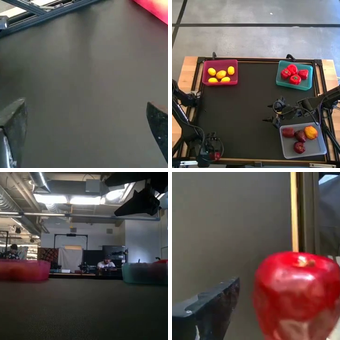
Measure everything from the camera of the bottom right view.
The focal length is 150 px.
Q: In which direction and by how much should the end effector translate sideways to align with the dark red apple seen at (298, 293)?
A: Maybe 0.5 cm to the right.
